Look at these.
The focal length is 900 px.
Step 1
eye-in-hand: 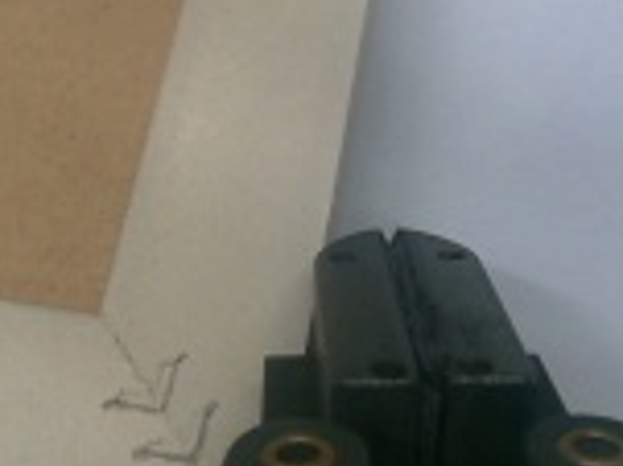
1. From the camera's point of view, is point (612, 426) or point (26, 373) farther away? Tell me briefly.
Point (26, 373), by depth.
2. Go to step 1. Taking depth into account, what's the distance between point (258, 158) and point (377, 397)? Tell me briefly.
About 5 cm, straight-line.
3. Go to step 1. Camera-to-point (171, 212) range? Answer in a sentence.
The depth is 11 cm.
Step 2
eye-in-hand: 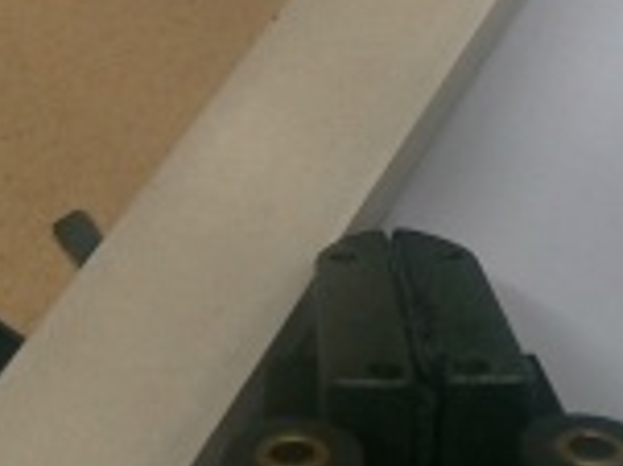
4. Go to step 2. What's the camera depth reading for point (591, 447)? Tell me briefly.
7 cm or so.
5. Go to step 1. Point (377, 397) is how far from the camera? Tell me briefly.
Close to 8 cm.
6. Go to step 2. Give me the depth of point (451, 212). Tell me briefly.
12 cm from the camera.
